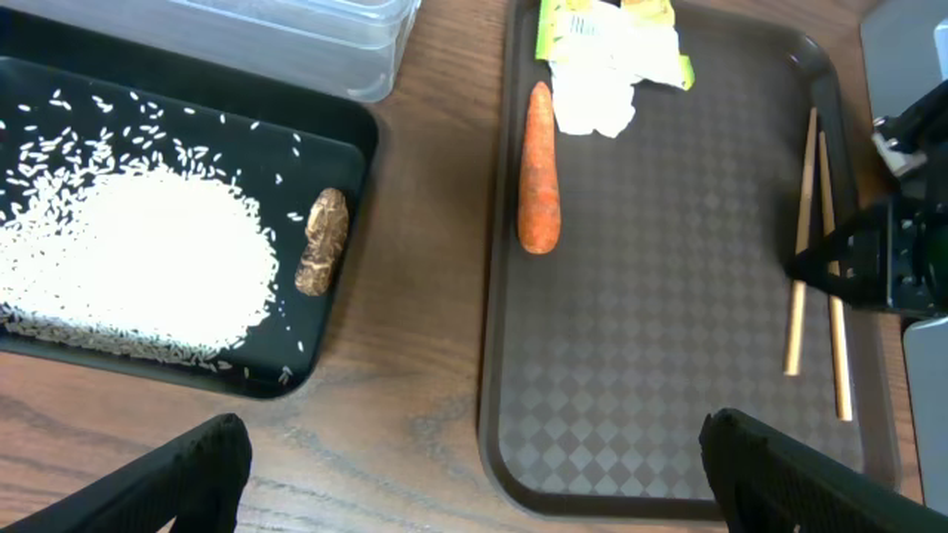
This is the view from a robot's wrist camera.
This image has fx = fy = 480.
Annotating this image, I draw a line starting at the orange carrot and ending at the gripper. Does it head right or left?
left

If the black tray at 637,327 were nudged toward the picture's centre line, which way would it travel, left or right?
left

